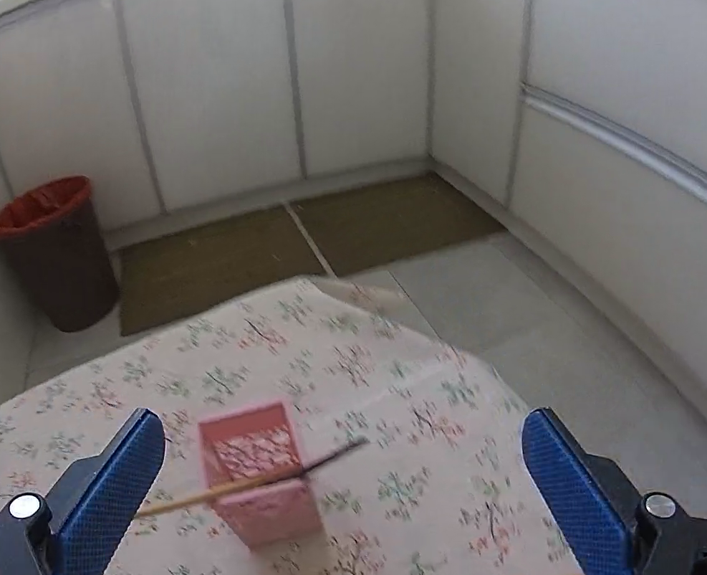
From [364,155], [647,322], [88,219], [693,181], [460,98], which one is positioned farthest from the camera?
[364,155]

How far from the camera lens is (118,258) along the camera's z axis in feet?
3.627

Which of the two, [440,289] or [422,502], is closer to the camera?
[422,502]

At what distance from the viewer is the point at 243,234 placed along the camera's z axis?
1.163 metres

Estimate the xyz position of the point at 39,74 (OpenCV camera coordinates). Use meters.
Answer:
(-0.731, -0.501, 0.750)

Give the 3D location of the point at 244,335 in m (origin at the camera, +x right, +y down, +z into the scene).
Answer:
(-0.124, 0.055, 0.492)

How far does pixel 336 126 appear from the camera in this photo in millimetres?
1163

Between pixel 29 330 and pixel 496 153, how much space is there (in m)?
1.236

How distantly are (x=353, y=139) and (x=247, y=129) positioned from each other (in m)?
0.308

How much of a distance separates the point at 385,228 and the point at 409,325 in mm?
364

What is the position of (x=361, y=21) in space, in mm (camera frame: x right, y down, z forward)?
(23, -688, 995)

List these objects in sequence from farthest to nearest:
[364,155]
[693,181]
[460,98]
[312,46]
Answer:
[364,155] → [460,98] → [312,46] → [693,181]

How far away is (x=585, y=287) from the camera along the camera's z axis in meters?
0.891

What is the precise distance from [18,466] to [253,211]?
992 millimetres

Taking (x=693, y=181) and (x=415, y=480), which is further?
(x=693, y=181)

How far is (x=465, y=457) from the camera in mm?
376

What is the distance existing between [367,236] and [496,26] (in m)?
0.623

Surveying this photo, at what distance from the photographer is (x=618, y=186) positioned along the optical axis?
27.56 inches

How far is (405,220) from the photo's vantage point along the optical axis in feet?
3.893

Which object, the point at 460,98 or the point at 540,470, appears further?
the point at 460,98

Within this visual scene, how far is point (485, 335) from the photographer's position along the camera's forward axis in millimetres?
853

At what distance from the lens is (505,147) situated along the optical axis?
982 mm

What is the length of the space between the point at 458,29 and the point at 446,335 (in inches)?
30.26
